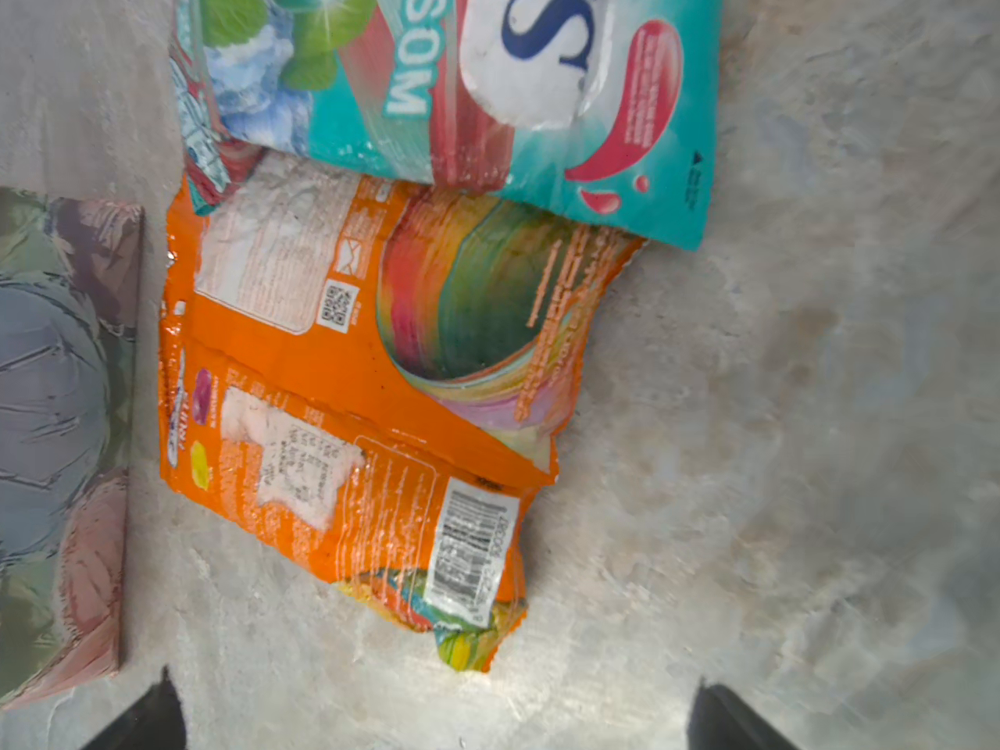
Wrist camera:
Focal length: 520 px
range to the orange packet near (348, 433) from gripper tips (cm): 6.8
end effector to the teal packet near (462, 69) axial (cm): 6.9
the teal packet near (462, 69) L-R distance from jaws (cm): right by 0.6
